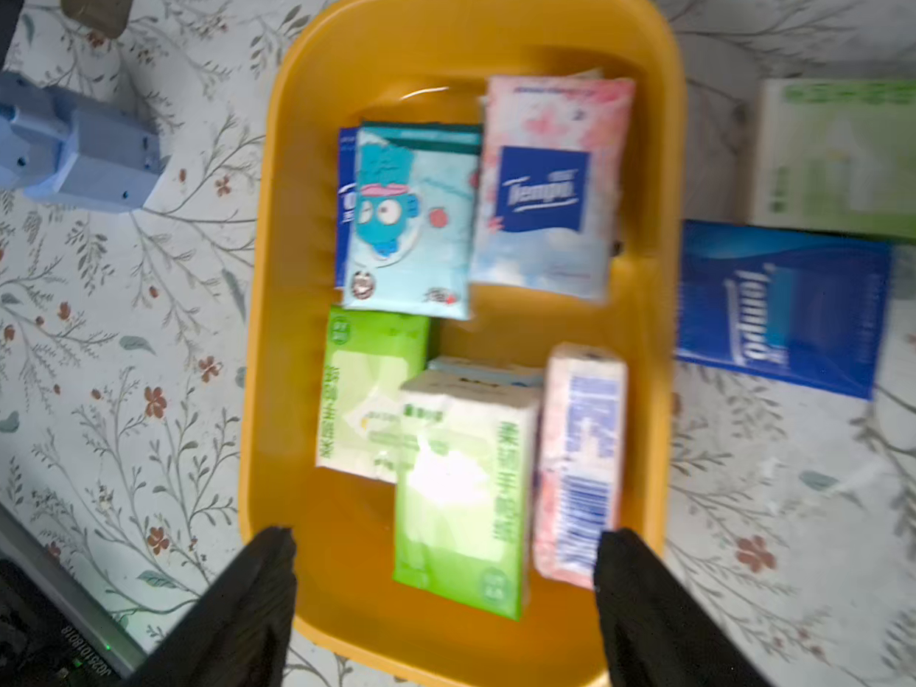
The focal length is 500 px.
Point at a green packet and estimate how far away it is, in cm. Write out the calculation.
Location: (875, 159)
Opposite edges: (872, 236), (885, 80)
Size in the image = √((885 - 872)² + (236 - 80)²) = 157 px
Actual size ≈ 5.2 cm
Distance = focal length × actual size / size in the image = 500 × 5.2 / 157 = 16.6 cm
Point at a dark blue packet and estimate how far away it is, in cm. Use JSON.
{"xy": [776, 306], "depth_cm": 18.2}
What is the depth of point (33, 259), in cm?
34.6
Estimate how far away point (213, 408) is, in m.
0.291
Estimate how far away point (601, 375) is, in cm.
17.4
